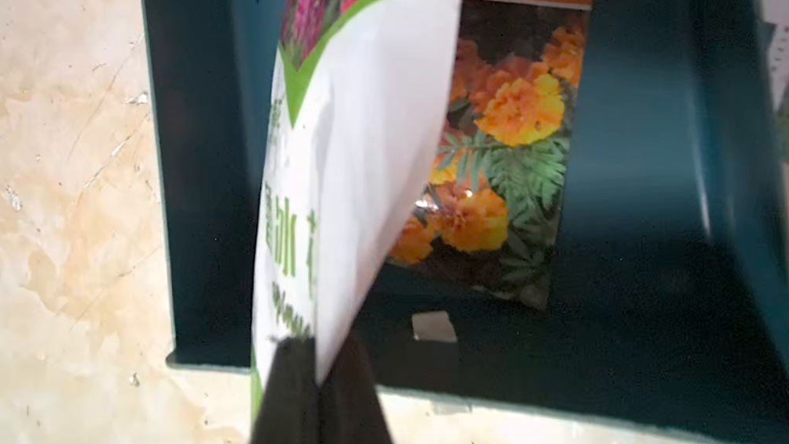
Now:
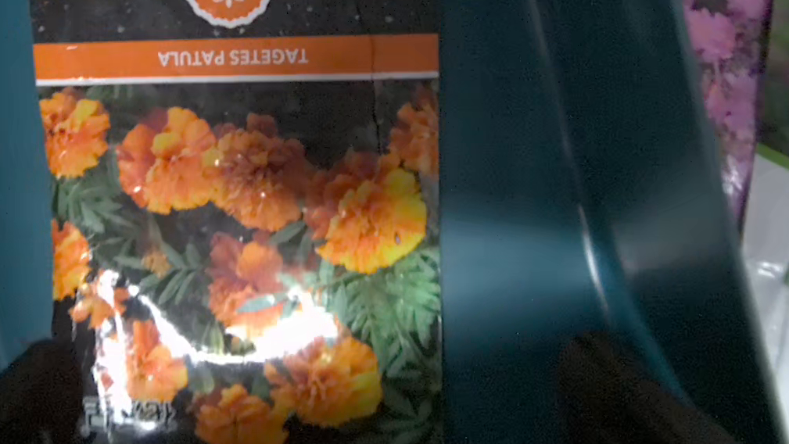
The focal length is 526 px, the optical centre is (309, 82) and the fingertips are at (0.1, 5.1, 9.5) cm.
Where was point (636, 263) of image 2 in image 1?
[737, 173]
